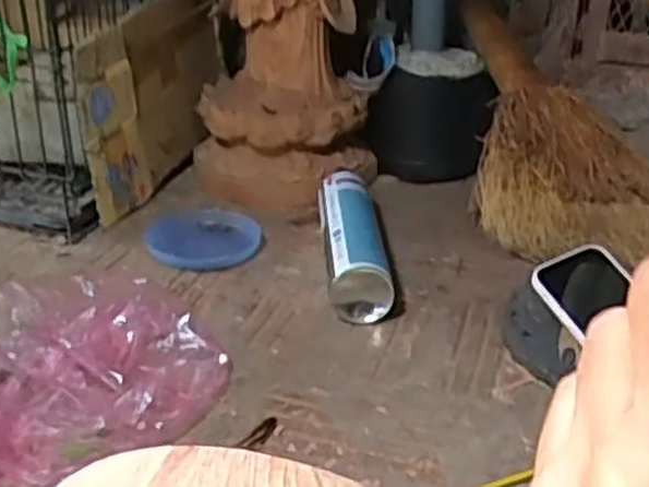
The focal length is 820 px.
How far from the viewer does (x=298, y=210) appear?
1021 millimetres

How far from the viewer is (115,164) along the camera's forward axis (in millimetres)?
946

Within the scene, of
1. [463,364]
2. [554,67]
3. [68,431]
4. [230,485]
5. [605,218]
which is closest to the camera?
[230,485]

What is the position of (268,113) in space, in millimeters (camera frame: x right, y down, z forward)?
(-67, -157, 986)

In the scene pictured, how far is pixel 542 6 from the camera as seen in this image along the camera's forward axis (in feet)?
3.591

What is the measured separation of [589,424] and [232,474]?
129mm

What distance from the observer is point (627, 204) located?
3.053 feet

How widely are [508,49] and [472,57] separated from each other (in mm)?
90

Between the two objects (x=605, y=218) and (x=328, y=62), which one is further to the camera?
(x=328, y=62)

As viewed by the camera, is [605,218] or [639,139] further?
[639,139]

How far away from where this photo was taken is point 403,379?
2.406 ft

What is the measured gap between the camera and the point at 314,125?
1008mm

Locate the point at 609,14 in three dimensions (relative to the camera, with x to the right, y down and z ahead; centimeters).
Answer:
(37.2, -29.9, 108.7)

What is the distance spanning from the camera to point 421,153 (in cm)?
109.8

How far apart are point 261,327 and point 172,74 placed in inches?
15.33

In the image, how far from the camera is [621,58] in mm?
1136

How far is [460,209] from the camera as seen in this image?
3.449ft

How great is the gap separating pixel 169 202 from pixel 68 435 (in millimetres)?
431

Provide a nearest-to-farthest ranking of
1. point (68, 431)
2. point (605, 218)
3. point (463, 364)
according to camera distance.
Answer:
point (68, 431)
point (463, 364)
point (605, 218)

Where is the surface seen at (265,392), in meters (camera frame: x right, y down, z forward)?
(-0.051, 0.129, 0.711)

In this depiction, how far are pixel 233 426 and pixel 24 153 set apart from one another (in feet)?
1.505

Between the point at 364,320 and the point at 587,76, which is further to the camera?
the point at 587,76

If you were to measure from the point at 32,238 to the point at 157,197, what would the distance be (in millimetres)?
165
